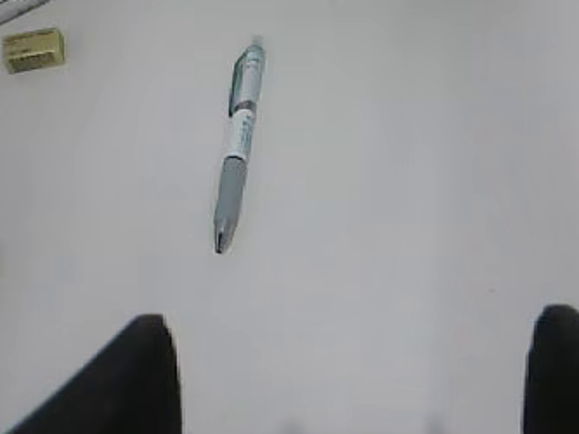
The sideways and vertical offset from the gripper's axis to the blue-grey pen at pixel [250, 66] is 5.1 centimeters to the left and 5.5 centimeters down.
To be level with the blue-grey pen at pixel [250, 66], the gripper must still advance 35.3 centimeters.
